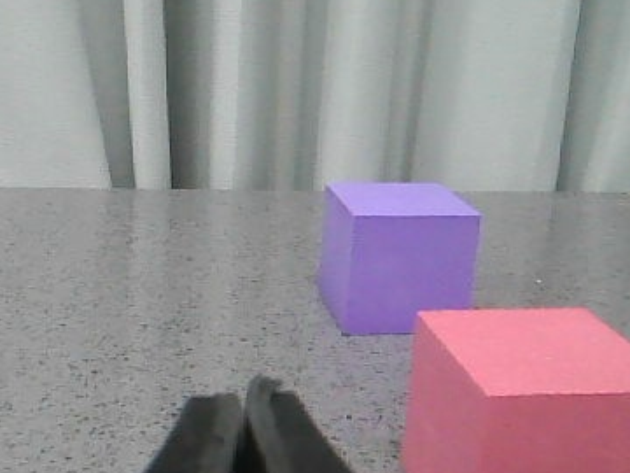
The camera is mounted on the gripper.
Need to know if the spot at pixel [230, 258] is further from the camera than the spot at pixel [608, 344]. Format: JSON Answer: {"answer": true}
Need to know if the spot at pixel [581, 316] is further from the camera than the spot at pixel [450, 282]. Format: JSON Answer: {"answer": false}
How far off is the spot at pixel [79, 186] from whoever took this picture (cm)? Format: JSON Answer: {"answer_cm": 63.8}
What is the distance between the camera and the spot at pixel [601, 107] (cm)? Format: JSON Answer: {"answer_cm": 70.0}
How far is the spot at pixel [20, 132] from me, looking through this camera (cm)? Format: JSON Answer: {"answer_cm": 61.8}
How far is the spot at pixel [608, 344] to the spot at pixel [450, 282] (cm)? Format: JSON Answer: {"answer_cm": 14.0}
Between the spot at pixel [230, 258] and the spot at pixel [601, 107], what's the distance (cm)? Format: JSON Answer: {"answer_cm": 35.5}
